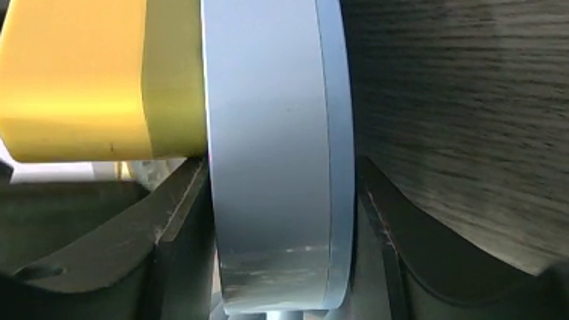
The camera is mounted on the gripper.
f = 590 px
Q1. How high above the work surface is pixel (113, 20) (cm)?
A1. 7.1 cm

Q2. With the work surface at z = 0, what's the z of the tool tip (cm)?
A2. 3.7 cm

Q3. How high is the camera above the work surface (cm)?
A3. 9.7 cm

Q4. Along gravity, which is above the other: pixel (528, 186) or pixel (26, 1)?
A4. pixel (26, 1)

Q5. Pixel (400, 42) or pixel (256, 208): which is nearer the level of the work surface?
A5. pixel (400, 42)

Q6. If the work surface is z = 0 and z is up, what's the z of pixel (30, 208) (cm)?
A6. 9.6 cm

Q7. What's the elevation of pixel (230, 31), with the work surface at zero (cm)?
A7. 5.5 cm

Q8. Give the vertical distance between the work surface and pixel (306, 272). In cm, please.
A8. 5.0 cm

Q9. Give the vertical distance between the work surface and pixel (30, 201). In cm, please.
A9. 9.6 cm

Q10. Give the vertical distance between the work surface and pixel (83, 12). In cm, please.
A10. 7.6 cm

